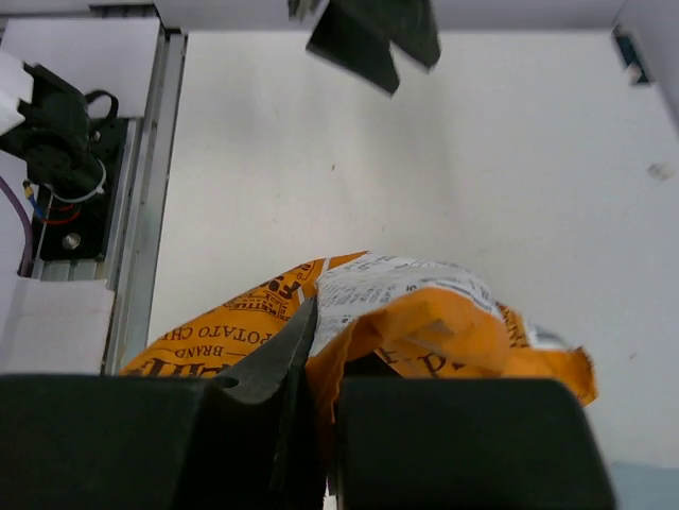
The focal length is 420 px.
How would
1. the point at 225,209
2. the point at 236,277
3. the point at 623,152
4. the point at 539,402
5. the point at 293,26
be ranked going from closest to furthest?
the point at 539,402 < the point at 236,277 < the point at 225,209 < the point at 623,152 < the point at 293,26

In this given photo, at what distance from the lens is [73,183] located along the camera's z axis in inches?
17.96

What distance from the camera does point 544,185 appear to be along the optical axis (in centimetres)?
54.0

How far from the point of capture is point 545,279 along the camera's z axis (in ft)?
1.598

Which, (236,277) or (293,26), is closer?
(236,277)

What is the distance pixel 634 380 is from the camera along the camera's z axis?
0.444 meters

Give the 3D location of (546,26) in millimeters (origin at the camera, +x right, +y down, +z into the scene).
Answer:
(345, -391, 684)

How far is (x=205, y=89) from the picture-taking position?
1.904 feet

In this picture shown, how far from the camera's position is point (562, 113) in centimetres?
58.9

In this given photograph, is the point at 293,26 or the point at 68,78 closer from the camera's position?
the point at 68,78

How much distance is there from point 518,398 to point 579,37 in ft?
2.650

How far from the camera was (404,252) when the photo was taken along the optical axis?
0.494 metres

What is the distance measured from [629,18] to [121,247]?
831 mm

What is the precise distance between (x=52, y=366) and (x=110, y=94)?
348mm

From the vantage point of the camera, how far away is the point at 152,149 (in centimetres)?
55.0

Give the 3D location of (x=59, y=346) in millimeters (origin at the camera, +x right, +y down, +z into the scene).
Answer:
(-297, 91, 435)

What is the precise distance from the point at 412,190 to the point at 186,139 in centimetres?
30.4

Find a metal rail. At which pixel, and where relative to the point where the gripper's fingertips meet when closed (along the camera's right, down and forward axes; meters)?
[138, 213], offset (-0.242, -0.076, 0.360)

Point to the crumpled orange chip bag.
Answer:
[424, 313]
